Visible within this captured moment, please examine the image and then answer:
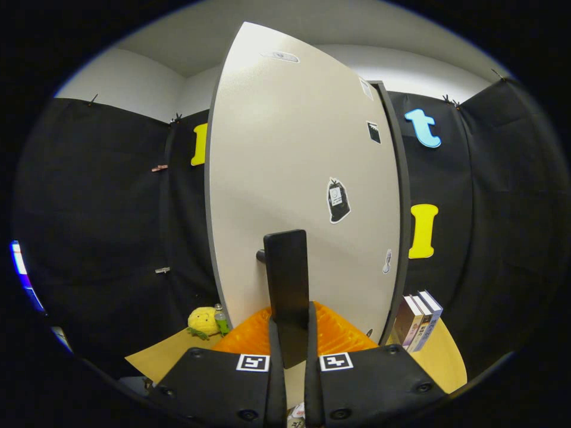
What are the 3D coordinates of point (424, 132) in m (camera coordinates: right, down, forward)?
(0.692, -0.491, 0.719)

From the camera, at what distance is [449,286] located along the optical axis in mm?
737

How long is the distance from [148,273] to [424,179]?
1.528 m

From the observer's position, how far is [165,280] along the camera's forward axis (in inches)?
35.92

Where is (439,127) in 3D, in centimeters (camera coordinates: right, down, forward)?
(80.5, -54.7, 68.8)

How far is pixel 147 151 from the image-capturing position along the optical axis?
2.872ft

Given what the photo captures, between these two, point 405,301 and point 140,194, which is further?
point 140,194

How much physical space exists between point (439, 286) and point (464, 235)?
14.21 inches

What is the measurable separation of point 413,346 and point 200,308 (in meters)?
0.860

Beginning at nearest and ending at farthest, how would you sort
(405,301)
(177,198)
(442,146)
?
(405,301) → (442,146) → (177,198)

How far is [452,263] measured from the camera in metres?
0.733

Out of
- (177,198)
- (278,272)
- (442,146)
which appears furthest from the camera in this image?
(177,198)

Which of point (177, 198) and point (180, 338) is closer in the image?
point (180, 338)

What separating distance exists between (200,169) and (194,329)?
2.879ft

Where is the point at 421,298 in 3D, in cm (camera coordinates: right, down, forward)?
(46.6, 33.1, 49.1)

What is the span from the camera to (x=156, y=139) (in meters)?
0.923

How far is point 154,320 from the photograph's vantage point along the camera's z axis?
2.499ft

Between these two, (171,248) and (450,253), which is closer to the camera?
(450,253)

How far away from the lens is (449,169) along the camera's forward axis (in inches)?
27.62

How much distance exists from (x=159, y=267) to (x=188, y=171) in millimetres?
637

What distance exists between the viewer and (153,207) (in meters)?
0.924

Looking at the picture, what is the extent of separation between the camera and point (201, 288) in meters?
0.945

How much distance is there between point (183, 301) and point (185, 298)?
0.117 ft
